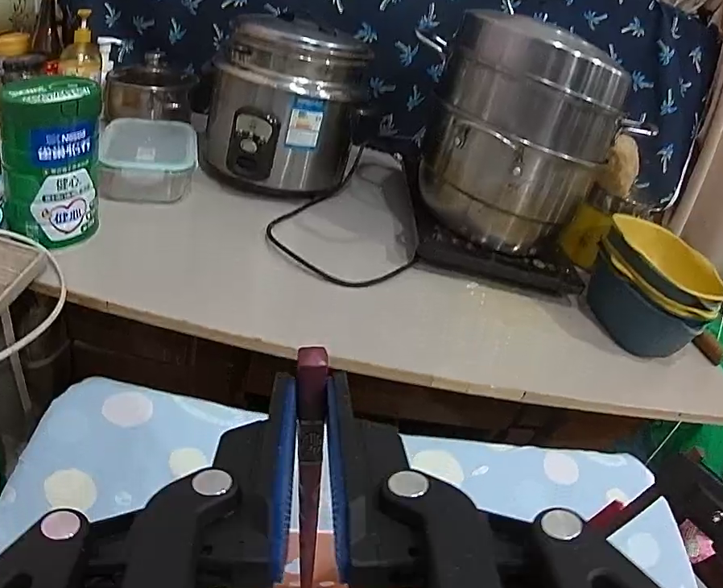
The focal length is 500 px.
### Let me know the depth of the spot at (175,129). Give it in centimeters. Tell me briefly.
Looks like 71.5 centimeters.

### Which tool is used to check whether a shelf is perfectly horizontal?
A spirit level

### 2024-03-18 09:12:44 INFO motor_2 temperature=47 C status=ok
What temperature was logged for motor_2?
47 C

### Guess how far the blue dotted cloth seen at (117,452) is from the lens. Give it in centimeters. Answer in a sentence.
The camera is 38.2 centimeters from the blue dotted cloth seen at (117,452).

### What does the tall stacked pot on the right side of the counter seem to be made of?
It seems to be made of shiny metal, probably stainless steel.

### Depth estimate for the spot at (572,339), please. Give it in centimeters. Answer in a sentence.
I'd estimate 66.5 centimeters.

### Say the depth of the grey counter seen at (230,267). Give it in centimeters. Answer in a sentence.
I'd estimate 58.2 centimeters.

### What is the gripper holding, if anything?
A thin, dark reddish stick-like object

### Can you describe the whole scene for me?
A pale counter holds a silver rice cooker, a tall stacked metal pot, a green tin, a clear container with a lid and some nested yellow and dark basins. Behind it hangs a dark blue cloth with a palm tree pattern. In front, a black gripper reaches over a light blue surface with pale dots.

